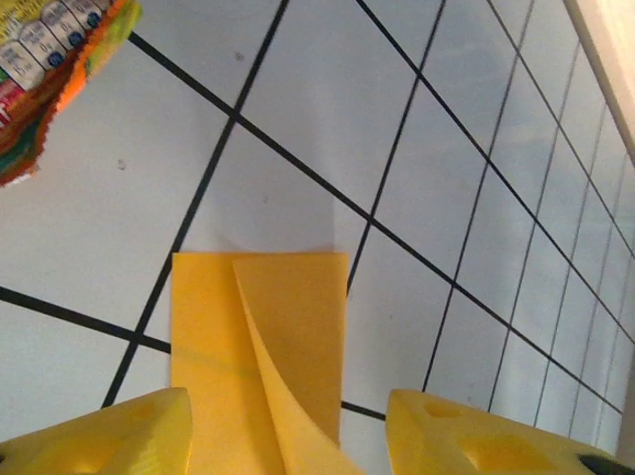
Suppose scene points in front of the lens get negative z values. Which object's z is the minimum of the two, the crinkly red-and-yellow snack packet seen at 9,95 or the plane seen at 262,359?
=> the plane
If this scene were split into depth-ordered layers for compositing, would the layer for the plane seen at 262,359 sit above the layer for the crinkly red-and-yellow snack packet seen at 9,95?
=> no
In this frame rotated by 180 degrees, is the plane seen at 262,359 to the left or right of the crinkly red-and-yellow snack packet seen at 9,95?
=> left
From the wrist camera's view, which side of the crinkly red-and-yellow snack packet seen at 9,95 faces toward the gripper: right or left?
=> right
